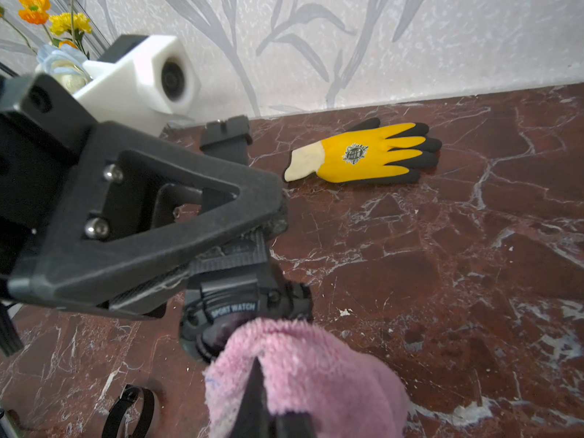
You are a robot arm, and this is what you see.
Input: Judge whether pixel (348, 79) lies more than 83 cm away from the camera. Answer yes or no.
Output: No.
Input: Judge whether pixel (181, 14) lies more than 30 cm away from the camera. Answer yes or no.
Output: Yes.
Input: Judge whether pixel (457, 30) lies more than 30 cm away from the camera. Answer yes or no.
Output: Yes.
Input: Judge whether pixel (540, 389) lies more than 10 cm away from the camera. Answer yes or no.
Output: Yes.
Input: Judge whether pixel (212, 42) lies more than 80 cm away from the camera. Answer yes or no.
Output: No.
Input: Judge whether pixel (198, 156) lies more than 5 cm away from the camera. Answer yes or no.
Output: Yes.
